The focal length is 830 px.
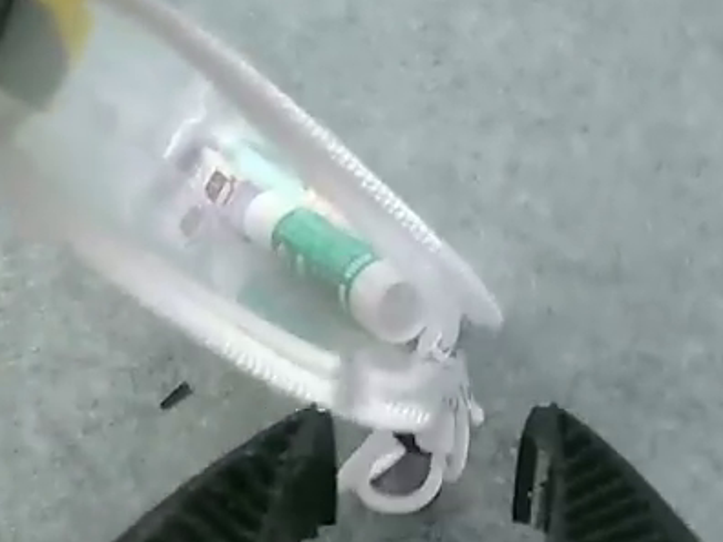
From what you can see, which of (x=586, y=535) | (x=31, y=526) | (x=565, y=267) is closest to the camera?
(x=586, y=535)

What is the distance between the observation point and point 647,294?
0.349 meters

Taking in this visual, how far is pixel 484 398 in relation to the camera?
32.3cm

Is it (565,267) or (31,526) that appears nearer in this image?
(31,526)

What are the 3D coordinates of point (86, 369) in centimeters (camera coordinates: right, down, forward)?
(-10.2, 3.7, 31.4)

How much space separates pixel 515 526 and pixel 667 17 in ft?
0.885

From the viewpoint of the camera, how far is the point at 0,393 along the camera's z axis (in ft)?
1.009

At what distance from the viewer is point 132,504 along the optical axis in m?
0.294

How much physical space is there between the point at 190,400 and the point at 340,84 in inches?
6.31

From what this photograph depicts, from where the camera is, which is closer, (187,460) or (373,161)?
(187,460)

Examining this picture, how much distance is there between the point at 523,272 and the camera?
0.349 metres

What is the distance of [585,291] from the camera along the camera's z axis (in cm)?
34.8

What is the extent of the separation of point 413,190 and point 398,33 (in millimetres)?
85

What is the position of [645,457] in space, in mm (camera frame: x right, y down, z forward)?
(111, 73, 318)

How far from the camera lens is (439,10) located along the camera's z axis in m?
0.407

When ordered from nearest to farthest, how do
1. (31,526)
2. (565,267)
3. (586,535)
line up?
1. (586,535)
2. (31,526)
3. (565,267)

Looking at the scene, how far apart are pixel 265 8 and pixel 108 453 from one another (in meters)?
0.217

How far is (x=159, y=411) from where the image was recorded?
1.015 feet

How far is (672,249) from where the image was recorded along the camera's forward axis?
36.1 cm

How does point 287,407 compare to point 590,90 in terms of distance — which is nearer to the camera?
point 287,407

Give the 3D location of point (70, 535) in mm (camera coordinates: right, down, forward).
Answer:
(-100, 91, 288)

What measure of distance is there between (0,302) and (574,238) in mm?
234

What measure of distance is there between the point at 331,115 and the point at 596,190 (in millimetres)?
123
